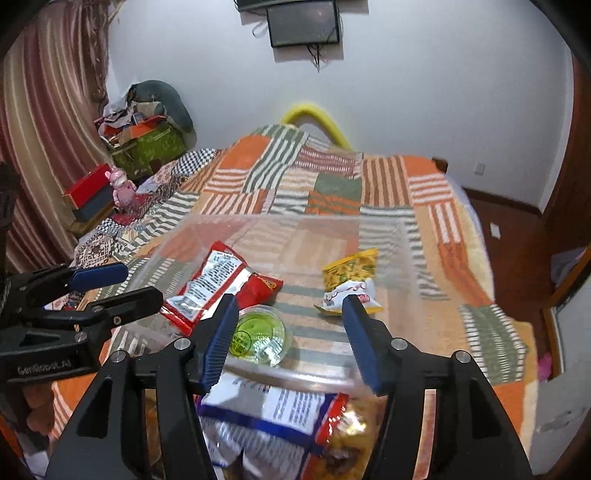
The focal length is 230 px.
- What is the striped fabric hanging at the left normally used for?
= Covering a window or doorway
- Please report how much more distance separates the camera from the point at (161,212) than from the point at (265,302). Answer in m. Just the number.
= 0.300
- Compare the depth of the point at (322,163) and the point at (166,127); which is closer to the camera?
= point at (322,163)
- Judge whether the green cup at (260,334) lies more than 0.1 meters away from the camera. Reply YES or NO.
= YES
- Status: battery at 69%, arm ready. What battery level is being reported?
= The battery is reported at 69%.
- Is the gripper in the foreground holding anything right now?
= No, the black gripper in the foreground doesn't appear to be gripping anything.
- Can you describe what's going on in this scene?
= A robot's black grippers are positioned in front of a clear plastic bin holding a few packets and a round container with a green rim. Behind the bin is a bed with a colourful patchwork cover, in a room with pale walls and a striped curtain. Bags, boxes and a small pink toy are piled up on the left.
